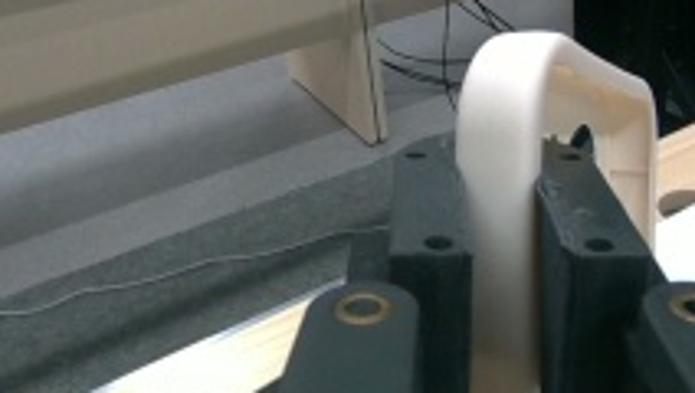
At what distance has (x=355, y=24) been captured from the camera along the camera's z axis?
1757 mm

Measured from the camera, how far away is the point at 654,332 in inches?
2.58

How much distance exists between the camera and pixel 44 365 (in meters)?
1.443

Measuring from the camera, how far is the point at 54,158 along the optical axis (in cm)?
212.7

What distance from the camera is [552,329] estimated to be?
0.083 m

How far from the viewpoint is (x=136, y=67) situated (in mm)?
1603

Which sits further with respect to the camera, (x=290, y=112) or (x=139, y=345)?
(x=290, y=112)

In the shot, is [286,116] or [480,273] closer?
[480,273]

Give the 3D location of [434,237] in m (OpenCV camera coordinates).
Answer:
(0.010, 0.005, 0.081)

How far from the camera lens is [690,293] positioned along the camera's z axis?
7.0 cm

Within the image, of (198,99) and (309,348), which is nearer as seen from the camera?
(309,348)

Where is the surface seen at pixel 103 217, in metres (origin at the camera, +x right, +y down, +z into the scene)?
(-0.596, 0.049, 1.842)

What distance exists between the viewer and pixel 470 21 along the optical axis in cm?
227.2

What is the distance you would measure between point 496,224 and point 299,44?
169.3 centimetres

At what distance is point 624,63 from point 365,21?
2.069ft

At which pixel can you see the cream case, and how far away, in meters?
(539, 132), 0.093 meters

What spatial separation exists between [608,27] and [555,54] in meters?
1.502

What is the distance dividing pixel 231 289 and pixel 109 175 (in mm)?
667
